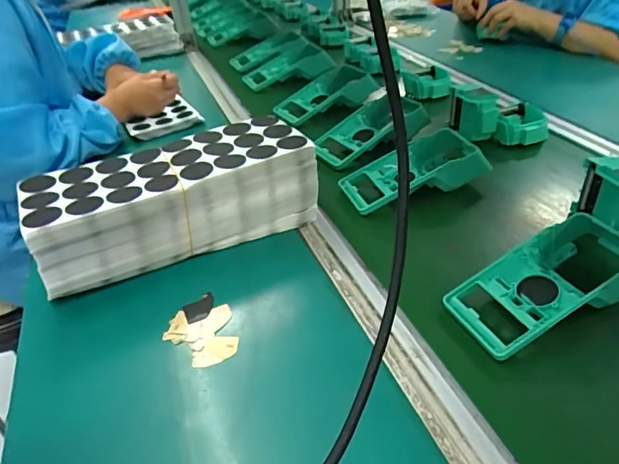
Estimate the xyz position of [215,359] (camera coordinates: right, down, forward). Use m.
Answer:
(-0.083, 0.113, 0.424)

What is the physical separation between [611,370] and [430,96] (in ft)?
1.95

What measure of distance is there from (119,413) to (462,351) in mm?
298

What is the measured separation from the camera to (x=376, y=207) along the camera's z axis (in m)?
0.59

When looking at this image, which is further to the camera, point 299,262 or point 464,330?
point 299,262

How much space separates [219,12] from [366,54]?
0.77 metres

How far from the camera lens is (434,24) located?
1.27 m

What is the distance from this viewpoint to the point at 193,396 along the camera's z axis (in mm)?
388

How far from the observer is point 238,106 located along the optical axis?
967 mm

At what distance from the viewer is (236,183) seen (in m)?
0.51

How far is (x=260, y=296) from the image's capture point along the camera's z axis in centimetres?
49.3

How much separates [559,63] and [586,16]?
3.87 inches

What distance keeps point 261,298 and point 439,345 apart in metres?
0.18

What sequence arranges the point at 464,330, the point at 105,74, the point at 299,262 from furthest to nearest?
the point at 105,74
the point at 299,262
the point at 464,330

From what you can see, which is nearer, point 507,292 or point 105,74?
point 507,292

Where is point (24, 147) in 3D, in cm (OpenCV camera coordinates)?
(-39.4, -11.7, 66.4)

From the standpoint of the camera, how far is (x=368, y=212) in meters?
0.59

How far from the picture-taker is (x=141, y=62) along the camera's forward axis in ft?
3.44

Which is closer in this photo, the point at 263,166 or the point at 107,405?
the point at 107,405

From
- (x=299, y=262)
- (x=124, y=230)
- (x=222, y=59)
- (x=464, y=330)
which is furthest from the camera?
(x=222, y=59)

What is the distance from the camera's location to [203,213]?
0.52 meters

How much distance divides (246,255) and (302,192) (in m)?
0.10

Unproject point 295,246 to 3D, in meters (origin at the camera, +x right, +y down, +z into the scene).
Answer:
(-0.016, 0.017, 0.555)
